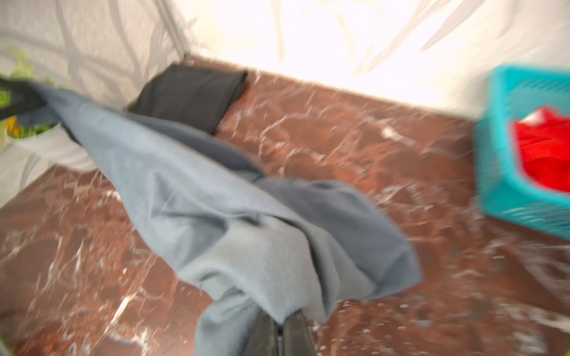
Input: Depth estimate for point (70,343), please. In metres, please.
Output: ~0.284 m
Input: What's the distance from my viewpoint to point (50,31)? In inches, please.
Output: ~17.9 in
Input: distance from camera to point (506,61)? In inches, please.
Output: ~14.8 in
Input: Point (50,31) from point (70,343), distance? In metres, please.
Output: ~0.603 m
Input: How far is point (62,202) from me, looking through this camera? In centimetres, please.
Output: ~41.4 cm
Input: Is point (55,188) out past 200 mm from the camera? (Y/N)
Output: Y
